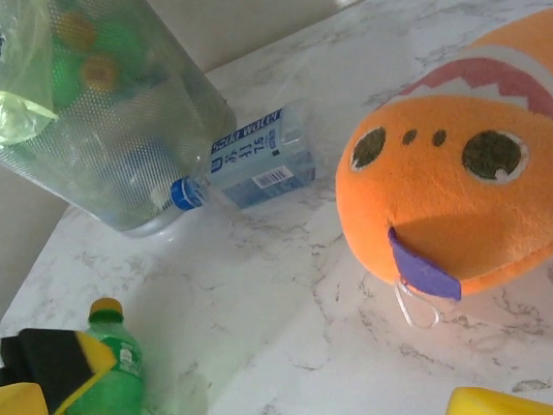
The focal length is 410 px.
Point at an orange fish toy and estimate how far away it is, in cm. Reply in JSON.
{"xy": [472, 195], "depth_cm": 16.0}
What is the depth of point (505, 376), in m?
0.192
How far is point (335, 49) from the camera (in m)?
0.435
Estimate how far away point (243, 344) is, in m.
0.304
